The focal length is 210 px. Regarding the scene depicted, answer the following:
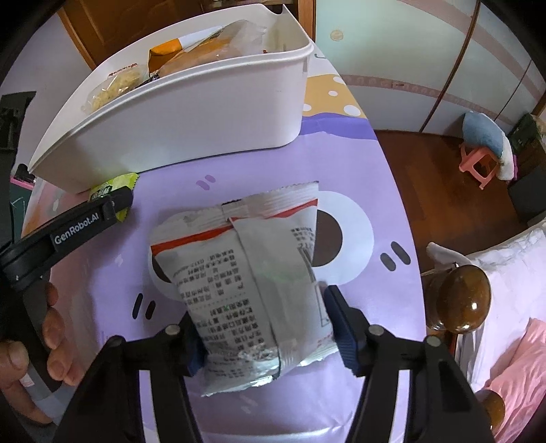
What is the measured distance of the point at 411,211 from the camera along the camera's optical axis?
0.826 m

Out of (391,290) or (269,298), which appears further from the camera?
(391,290)

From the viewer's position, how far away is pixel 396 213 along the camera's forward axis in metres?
0.137

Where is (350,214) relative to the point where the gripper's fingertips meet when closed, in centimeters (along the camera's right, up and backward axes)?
(5.2, 5.0, -0.9)

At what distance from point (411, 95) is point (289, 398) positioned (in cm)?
118.8

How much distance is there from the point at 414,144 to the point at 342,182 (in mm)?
1221

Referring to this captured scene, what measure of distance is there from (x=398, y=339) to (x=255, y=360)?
6.1cm

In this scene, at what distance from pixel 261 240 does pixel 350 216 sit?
0.077 m

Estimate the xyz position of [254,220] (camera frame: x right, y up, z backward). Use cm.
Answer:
(-0.9, 0.7, -9.7)

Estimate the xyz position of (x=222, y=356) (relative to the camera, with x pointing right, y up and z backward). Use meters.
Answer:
(-0.022, -0.052, -0.076)

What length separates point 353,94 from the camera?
0.730 meters

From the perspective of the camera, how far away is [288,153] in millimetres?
158

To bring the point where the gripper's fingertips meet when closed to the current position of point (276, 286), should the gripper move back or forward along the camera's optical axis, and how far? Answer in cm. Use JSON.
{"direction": "back", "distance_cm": 4.6}

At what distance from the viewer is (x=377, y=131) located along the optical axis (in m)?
0.969

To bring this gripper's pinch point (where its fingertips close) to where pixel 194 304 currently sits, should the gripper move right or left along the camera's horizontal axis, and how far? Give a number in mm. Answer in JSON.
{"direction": "left", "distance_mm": 34}

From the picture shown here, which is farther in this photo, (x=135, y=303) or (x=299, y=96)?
(x=135, y=303)

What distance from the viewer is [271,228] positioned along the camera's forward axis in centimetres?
9.5

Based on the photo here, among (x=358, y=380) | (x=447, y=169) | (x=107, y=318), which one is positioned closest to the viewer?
(x=358, y=380)

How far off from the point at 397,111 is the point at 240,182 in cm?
111.4

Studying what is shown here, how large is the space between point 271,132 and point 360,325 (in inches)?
5.24

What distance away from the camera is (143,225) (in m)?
0.150

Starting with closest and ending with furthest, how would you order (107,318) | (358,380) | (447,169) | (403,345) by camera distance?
1. (403,345)
2. (358,380)
3. (107,318)
4. (447,169)

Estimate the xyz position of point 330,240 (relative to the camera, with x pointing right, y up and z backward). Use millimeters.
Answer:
(37, -4, -134)

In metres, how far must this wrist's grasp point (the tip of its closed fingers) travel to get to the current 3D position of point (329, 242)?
0.048

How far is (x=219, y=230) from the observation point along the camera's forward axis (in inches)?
3.77

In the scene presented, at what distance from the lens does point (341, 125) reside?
0.164 meters

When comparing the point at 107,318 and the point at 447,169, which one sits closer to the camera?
the point at 107,318
